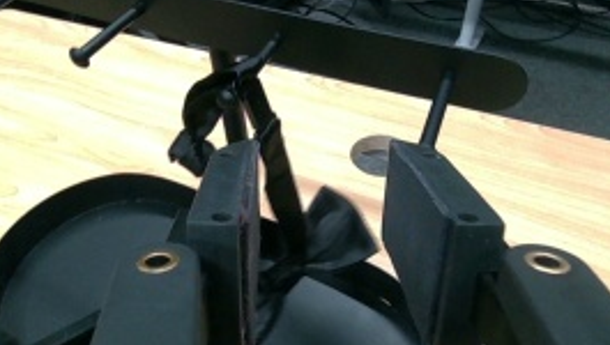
Q: Distance of pixel 456,35 relative to pixel 601,93?
(A) 1.6 feet (B) 2.7 feet (C) 4.4 feet (D) 0.9 feet
A: A
Q: Measured from the camera, is pixel 19,226 farther than pixel 500,8?
(A) Yes (B) No
A: B
Q: Depth of pixel 601,93 from the viewer?
(A) 10.0 feet (B) 20.4 feet (C) 4.9 feet
A: C
Q: Depth check: is pixel 401,320 in front of pixel 456,35 from the camera's point of view?
(A) Yes (B) No
A: A
